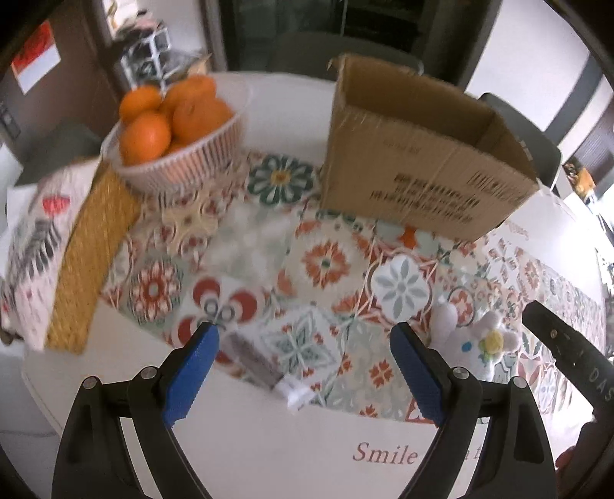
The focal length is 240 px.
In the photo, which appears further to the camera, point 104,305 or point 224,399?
point 104,305

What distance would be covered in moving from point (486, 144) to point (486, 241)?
150 mm

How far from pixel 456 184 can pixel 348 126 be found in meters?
0.120

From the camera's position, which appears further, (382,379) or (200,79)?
(200,79)

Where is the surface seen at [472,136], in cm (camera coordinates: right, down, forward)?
(25.3, -18.6, 25.0)

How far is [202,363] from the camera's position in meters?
0.091

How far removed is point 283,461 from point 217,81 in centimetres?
57.4

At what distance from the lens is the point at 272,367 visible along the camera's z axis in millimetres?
209

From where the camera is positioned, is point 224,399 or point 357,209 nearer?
point 224,399

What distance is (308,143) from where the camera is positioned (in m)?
0.337

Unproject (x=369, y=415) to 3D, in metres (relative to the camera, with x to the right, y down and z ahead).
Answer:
(0.068, 0.161, 0.203)

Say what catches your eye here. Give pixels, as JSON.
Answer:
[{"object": "yellow woven mat", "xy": [92, 253]}, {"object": "small clear packet", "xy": [265, 363]}, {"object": "printed cloth", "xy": [31, 246]}]

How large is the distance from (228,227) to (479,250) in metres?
0.352

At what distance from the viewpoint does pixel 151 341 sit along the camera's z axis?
220mm

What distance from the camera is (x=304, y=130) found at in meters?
0.350

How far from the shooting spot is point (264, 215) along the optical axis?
284 millimetres

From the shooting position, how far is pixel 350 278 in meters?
0.257

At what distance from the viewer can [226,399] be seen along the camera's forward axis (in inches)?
8.05
